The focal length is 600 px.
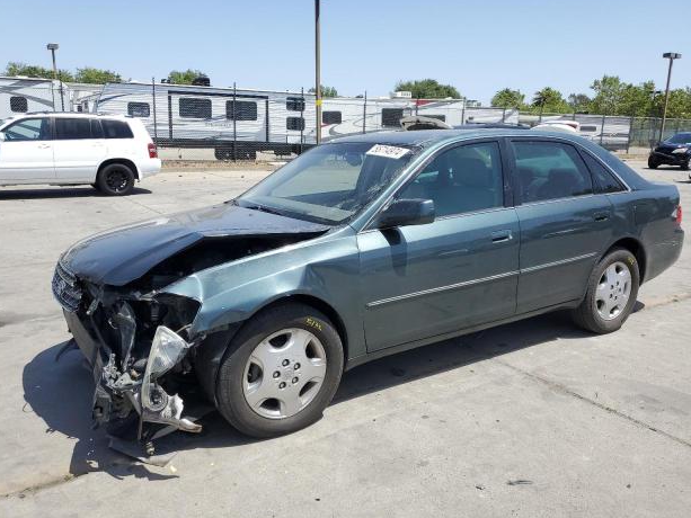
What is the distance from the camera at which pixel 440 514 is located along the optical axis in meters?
2.65

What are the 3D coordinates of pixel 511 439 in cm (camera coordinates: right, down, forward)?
(91, 99, 328)

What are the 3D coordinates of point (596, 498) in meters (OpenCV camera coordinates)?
(1.16, 1.11, 2.77)

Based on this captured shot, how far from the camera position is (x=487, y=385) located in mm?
3950

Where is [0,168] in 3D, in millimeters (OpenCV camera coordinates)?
(-7008, -1844, 12217)

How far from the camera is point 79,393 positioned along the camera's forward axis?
380 cm

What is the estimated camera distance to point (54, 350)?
4500mm

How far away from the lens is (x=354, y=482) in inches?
113

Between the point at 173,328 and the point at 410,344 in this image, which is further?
the point at 410,344

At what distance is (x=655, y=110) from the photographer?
55.9 m

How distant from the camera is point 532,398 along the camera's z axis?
12.4ft

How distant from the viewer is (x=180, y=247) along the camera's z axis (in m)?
3.11

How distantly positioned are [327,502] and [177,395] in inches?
35.6

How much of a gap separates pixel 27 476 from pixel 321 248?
1.84 metres

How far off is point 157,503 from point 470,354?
2549mm

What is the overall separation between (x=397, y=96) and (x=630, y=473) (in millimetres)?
27767

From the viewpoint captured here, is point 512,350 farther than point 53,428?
Yes

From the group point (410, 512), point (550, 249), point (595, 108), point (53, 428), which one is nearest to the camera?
point (410, 512)

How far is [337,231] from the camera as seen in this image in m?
3.43

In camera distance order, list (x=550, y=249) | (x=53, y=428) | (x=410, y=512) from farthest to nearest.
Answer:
(x=550, y=249)
(x=53, y=428)
(x=410, y=512)

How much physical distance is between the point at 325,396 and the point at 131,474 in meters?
1.07

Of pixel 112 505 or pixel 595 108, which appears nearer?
pixel 112 505

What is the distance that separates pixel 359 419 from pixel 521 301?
151cm
